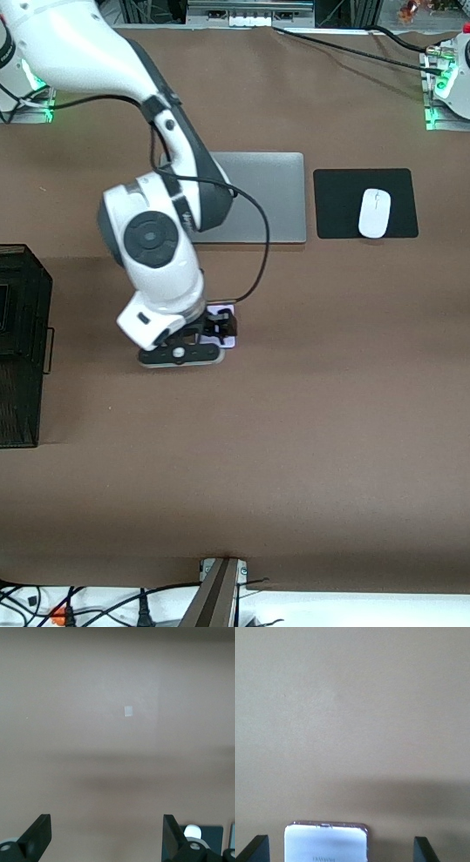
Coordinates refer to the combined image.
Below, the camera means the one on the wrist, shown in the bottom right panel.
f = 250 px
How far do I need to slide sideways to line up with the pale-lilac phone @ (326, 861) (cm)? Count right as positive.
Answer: -1.8
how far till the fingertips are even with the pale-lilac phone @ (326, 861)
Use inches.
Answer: 2.0
